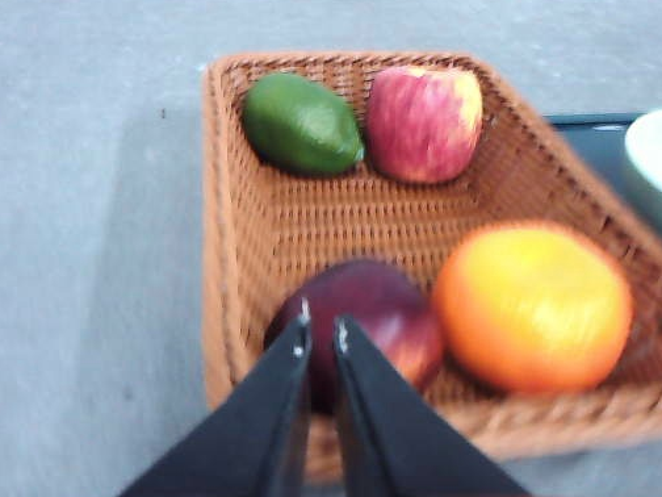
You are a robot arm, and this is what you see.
The green fruit at (x=301, y=126) narrower than 1.2 in?
Options: No | Yes
Answer: No
Based on the image, is the apple at (x=423, y=112) less than 4 in across?
Options: Yes | No
Answer: Yes
The orange at (x=531, y=300) stays put; to reach it, must the apple at (x=423, y=112) move farther from the camera or closer to it?
Options: farther | closer
Answer: closer
Does the green fruit at (x=301, y=126) need to move down or up in the image so that it reaches the basket at (x=277, y=228)?
Options: down | up
Answer: down
Vertical direction only, in the image: which way is the basket at (x=277, y=228) from the apple at (x=423, y=112), up or down?
Options: down | up
Answer: down
To get the green fruit at (x=301, y=126) over to the orange at (x=531, y=300), would it have to go right or left in the image?
Options: left | right
Answer: right
Which way, closer to the camera or farther from it, must the orange at (x=531, y=300) be carried to arrive at the green fruit at (x=301, y=126)?
Options: closer | farther
Answer: farther
